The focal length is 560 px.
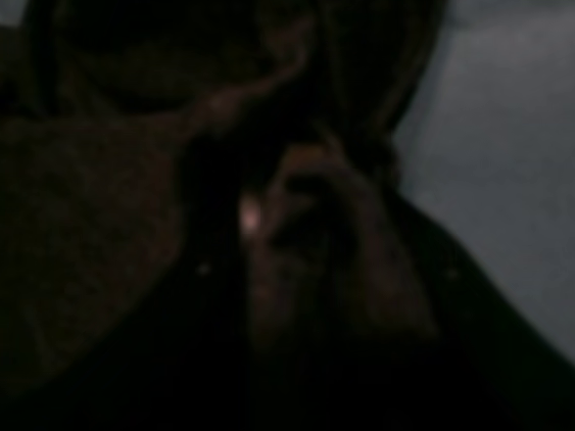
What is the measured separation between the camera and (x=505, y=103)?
95 mm

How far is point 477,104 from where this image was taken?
98 millimetres

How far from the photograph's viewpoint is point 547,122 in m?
0.091

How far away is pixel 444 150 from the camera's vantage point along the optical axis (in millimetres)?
102

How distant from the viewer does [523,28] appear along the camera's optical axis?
0.298ft

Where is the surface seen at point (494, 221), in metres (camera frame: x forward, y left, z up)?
(0.100, -0.038, -0.001)

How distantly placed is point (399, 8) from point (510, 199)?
0.127ft

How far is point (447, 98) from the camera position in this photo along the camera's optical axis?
9.9cm

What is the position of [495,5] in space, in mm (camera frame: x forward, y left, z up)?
(93, -36, 36)

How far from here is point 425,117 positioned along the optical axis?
0.100m

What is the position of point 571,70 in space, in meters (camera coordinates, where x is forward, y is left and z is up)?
(0.087, -0.046, 0.023)

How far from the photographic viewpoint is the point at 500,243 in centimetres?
10.0

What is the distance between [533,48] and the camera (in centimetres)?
9.0
